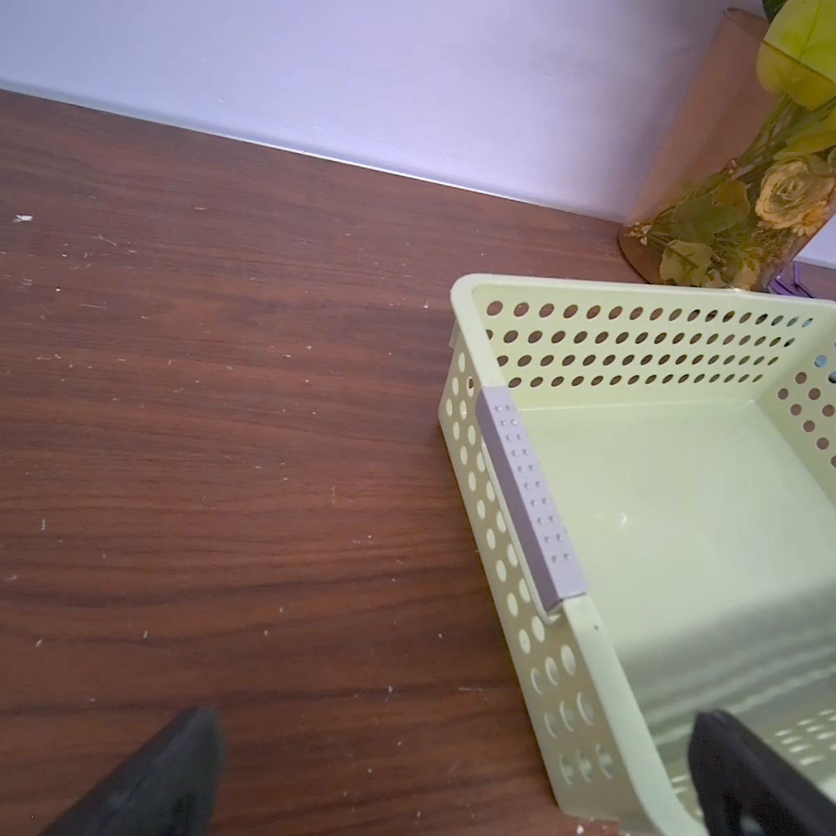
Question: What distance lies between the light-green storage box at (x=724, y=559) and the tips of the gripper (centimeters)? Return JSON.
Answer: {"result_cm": 23.9}

